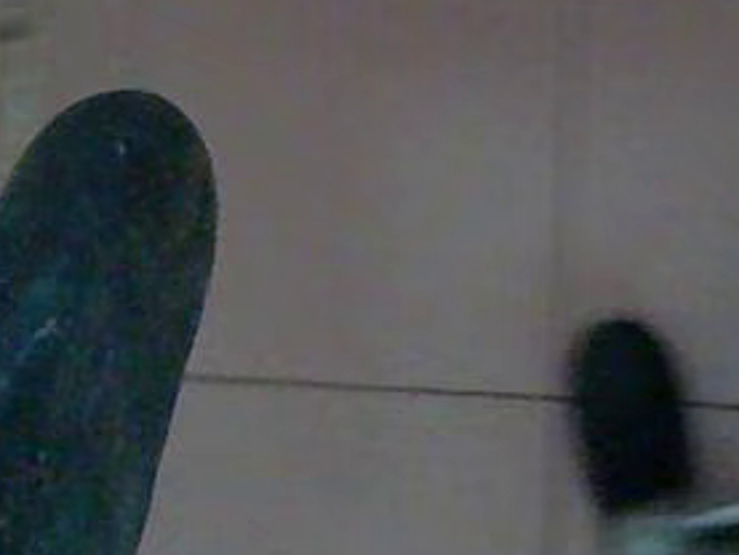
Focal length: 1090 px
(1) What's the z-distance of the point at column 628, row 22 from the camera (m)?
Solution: about 0.668 m
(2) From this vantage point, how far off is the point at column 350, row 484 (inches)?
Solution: about 27.8 in
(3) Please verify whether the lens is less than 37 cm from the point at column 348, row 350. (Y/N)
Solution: N
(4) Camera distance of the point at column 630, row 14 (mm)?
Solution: about 667 mm
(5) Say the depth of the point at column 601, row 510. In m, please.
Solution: about 0.661 m
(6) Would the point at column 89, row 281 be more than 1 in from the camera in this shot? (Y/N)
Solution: Y
